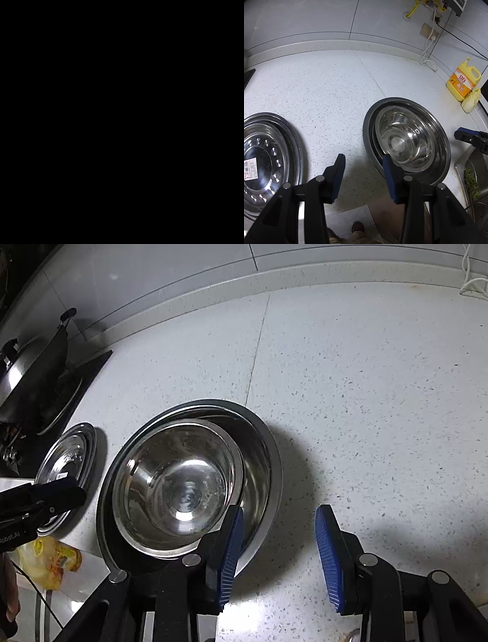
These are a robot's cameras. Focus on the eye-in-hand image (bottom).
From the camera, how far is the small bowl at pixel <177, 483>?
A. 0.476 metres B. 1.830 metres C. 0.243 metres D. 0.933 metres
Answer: C
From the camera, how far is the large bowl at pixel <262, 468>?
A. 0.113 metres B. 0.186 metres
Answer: B
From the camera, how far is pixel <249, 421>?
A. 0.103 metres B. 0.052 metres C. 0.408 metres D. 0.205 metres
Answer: D
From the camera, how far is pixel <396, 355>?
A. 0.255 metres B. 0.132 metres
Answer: A
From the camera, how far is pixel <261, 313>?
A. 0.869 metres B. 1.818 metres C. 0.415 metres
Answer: C
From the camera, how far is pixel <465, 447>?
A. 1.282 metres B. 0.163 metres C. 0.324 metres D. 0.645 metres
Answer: B
